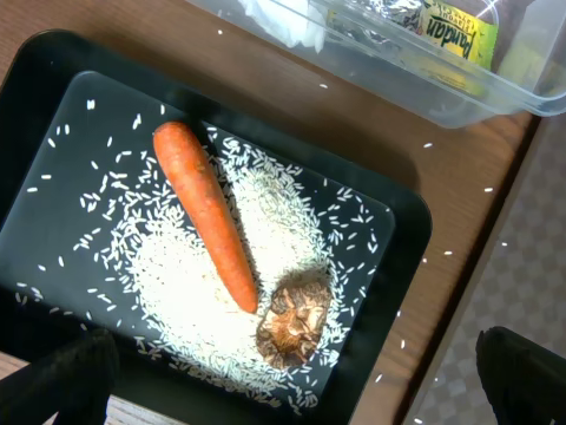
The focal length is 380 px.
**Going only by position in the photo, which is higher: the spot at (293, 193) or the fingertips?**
the spot at (293, 193)

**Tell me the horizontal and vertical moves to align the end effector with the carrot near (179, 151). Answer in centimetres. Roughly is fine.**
left: 7 cm and up: 0 cm

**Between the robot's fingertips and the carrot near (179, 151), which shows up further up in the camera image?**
the carrot near (179, 151)

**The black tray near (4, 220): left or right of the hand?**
left

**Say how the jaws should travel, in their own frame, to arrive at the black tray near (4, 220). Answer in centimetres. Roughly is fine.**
left: 20 cm, down: 4 cm and forward: 15 cm

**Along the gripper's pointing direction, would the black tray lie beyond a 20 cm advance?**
no

